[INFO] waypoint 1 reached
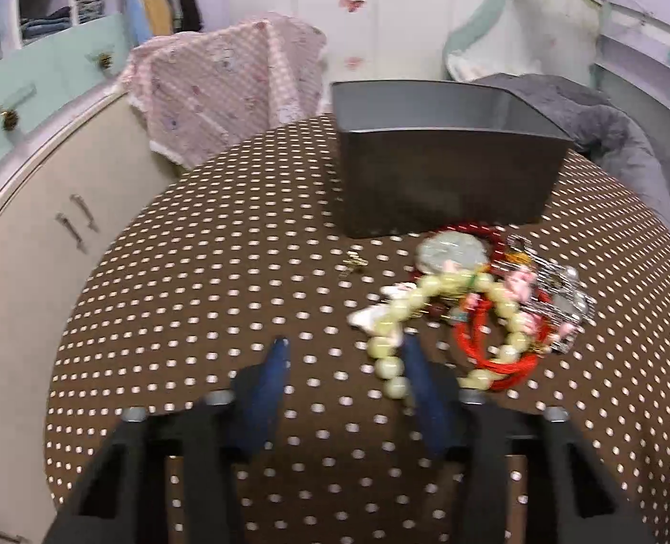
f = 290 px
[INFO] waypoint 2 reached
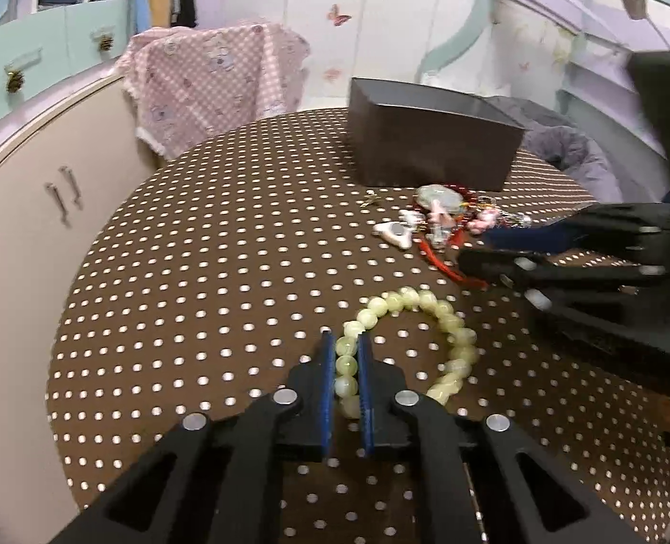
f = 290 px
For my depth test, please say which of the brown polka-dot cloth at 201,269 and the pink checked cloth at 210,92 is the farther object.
the pink checked cloth
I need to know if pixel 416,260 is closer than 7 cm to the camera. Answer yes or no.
no
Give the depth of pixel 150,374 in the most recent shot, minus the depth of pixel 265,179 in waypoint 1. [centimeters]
-11.0 cm
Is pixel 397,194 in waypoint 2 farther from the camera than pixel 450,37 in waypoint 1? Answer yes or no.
no
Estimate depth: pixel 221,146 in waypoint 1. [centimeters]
about 84.1 cm
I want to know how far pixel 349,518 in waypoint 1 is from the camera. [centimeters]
about 8.2 cm
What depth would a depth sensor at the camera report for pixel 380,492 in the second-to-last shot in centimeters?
about 8.8 cm
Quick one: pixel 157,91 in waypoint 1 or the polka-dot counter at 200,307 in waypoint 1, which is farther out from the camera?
pixel 157,91 in waypoint 1
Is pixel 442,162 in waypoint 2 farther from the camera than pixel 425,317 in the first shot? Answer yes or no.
yes
